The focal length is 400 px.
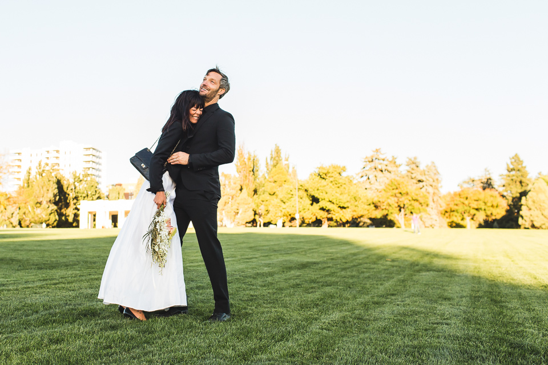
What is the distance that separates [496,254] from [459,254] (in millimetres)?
1210

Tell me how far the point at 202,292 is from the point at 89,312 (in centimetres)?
138

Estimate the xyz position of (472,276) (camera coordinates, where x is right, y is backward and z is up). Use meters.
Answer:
(3.34, -6.69, -1.59)

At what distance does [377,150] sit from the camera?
67312 mm

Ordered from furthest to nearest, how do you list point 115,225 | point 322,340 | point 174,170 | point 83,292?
1. point 115,225
2. point 83,292
3. point 174,170
4. point 322,340

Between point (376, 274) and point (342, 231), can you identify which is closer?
point (376, 274)

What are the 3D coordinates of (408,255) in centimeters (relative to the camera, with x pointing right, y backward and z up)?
(357, -1058, -195)

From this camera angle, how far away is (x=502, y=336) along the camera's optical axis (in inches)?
111

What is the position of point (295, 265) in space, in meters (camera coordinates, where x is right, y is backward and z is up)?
(0.42, -7.68, -1.60)

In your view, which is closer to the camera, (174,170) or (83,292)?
(174,170)

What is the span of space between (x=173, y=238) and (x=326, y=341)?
4.77 ft

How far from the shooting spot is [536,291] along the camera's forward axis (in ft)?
17.3

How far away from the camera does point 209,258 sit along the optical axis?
325cm

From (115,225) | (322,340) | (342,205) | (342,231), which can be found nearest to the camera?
(322,340)

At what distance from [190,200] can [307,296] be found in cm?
188

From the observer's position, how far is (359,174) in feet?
226

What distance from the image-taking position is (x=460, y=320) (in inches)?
132

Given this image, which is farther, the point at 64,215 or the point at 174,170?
the point at 64,215

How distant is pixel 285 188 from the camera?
50.0 meters

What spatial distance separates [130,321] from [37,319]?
0.67m

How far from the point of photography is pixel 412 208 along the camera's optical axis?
47.3 meters

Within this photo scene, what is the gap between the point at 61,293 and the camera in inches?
163

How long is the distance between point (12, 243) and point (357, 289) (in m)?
12.6
